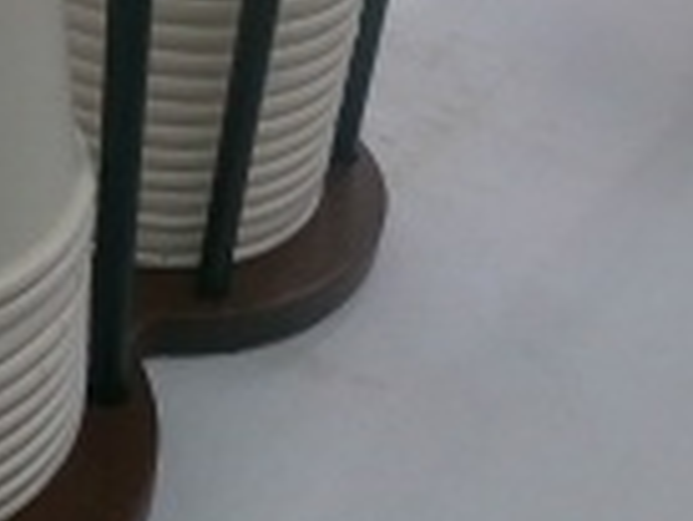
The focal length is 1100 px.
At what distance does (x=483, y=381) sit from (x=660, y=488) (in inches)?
1.60

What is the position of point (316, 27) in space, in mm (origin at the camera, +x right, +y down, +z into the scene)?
(-7, -43, 213)

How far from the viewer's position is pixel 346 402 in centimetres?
22.4

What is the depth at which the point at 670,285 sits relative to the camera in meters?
0.28

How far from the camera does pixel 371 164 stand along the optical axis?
277 mm

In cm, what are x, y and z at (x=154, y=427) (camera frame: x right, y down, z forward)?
(-3.5, 3.0, 19.3)

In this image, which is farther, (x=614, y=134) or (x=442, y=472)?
(x=614, y=134)

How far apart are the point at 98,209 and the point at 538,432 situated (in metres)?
0.10

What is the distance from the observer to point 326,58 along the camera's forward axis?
0.22m

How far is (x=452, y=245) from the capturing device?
0.28 m

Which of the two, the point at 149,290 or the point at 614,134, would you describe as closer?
the point at 149,290

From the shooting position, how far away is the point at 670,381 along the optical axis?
250mm

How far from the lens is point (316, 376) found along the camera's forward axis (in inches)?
8.98

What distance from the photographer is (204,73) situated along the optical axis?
203mm

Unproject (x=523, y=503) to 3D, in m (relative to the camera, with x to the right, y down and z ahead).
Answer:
(0.033, 0.047, 0.212)

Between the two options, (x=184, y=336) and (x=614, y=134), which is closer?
(x=184, y=336)

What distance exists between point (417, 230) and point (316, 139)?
5.1cm

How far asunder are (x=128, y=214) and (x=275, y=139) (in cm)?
5.5

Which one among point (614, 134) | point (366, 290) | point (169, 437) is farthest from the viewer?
point (614, 134)

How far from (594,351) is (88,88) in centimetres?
13.5

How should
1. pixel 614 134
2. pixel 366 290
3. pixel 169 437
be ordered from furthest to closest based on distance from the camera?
1. pixel 614 134
2. pixel 366 290
3. pixel 169 437

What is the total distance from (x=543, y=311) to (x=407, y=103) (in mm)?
92

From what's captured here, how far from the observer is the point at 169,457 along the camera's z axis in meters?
0.20
